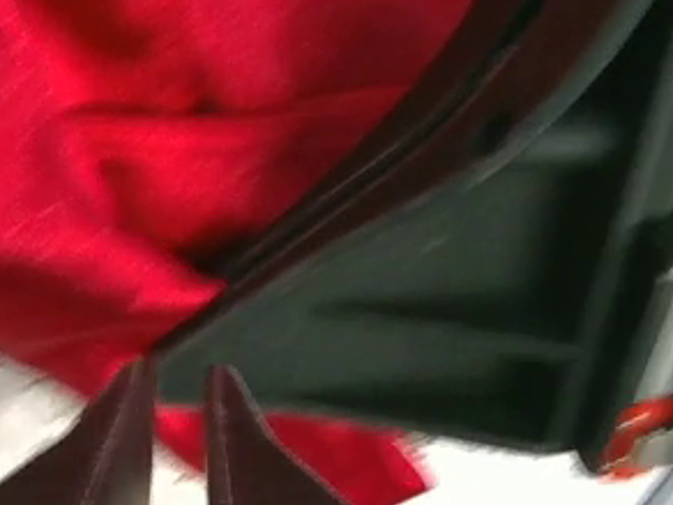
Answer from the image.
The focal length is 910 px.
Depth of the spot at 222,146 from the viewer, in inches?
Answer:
7.1 inches
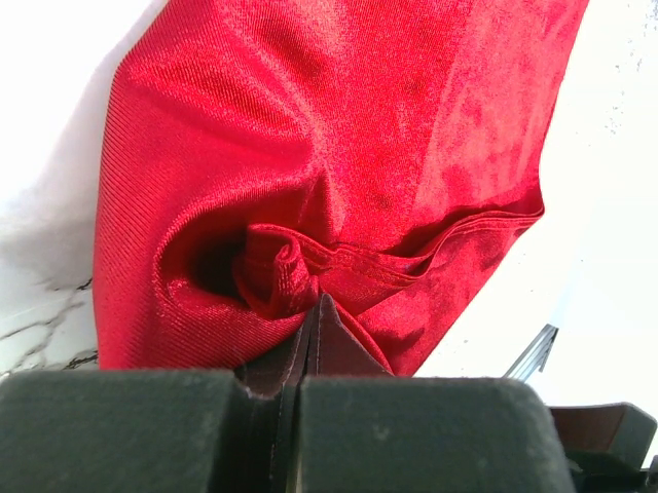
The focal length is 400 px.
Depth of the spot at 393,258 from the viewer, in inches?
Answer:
6.9 inches
